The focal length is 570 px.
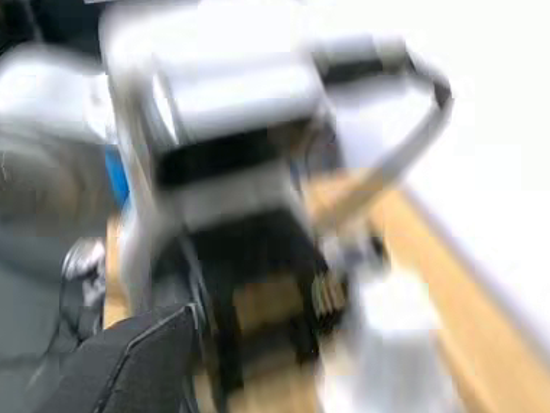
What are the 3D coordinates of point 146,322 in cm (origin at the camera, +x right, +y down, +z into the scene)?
(-2.0, 1.8, 9.0)

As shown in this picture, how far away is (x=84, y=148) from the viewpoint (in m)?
0.23

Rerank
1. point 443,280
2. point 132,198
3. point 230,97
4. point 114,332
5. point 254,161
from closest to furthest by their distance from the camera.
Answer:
point 114,332
point 230,97
point 254,161
point 132,198
point 443,280

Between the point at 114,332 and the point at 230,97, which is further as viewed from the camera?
the point at 230,97

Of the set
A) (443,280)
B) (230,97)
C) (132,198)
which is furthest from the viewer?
(443,280)

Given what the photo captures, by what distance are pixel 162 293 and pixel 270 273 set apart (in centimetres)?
3.0

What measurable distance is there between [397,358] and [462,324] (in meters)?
0.34

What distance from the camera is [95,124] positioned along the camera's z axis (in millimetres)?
234

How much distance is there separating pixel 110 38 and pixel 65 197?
132 mm

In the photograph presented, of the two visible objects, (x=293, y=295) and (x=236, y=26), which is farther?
(x=293, y=295)

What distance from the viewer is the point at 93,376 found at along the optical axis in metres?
0.07

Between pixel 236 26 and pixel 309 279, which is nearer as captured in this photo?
pixel 236 26

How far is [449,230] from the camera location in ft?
1.63

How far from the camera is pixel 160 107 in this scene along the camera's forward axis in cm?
11.9

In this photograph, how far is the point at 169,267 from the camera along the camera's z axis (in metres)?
0.16

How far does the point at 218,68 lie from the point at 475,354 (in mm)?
326

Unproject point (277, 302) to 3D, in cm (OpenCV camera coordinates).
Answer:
(0.1, 2.7, 15.5)

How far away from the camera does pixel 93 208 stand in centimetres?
25.3

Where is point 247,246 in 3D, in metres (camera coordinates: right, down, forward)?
(-0.007, 0.011, 0.155)

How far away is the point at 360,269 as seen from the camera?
0.512ft

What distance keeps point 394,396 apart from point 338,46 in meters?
0.09

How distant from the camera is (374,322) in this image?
0.315 ft

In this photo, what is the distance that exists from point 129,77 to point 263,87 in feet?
0.09
